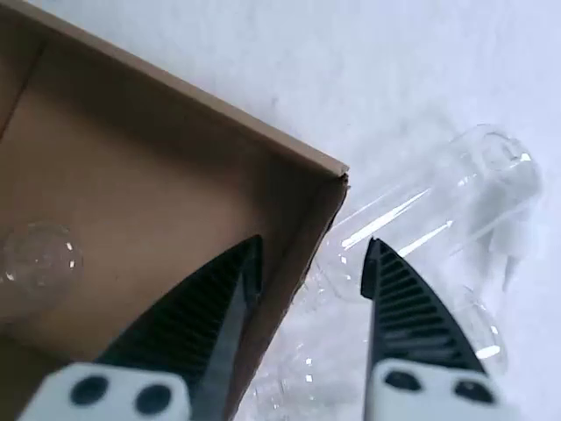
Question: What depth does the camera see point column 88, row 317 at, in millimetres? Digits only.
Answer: 193

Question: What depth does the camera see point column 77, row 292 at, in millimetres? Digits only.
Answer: 192

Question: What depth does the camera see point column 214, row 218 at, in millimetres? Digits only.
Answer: 194

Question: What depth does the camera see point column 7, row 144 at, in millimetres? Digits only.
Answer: 192

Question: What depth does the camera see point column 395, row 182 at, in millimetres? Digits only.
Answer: 194

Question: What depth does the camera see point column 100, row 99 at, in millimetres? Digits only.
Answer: 192

